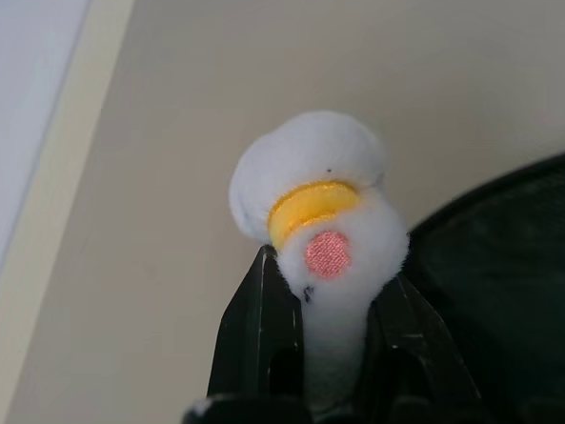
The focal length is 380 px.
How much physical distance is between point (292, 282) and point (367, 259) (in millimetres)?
14

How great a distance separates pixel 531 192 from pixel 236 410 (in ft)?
0.323

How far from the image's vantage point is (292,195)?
0.073 meters

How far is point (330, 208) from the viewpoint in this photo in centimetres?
7.0

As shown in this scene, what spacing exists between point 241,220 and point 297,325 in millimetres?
39

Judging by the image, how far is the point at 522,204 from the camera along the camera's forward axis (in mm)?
104

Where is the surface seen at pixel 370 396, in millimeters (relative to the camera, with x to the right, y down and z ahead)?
(16, 33, 65)

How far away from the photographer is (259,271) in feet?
0.247

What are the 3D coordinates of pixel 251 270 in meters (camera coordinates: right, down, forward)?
(-0.006, 0.012, 0.078)

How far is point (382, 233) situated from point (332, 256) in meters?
0.011

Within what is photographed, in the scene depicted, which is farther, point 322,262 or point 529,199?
point 529,199

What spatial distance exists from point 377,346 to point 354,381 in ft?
0.037

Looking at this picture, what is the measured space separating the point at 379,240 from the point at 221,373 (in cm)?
3.6

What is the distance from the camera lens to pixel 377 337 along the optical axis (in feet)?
0.210

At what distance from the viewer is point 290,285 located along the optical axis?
2.74 inches

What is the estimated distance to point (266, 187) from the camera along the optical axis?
0.252 feet

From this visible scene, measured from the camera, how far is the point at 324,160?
73 mm

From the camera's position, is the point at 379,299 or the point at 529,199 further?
the point at 529,199

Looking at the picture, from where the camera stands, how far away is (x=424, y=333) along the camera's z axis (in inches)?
2.48

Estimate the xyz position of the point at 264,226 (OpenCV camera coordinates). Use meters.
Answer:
(-0.004, 0.003, 0.079)
